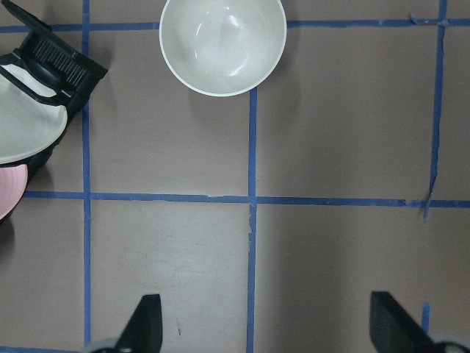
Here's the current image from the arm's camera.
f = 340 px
gap between jaw tips and the white bowl near x=222, y=45? Answer: 37.8 centimeters
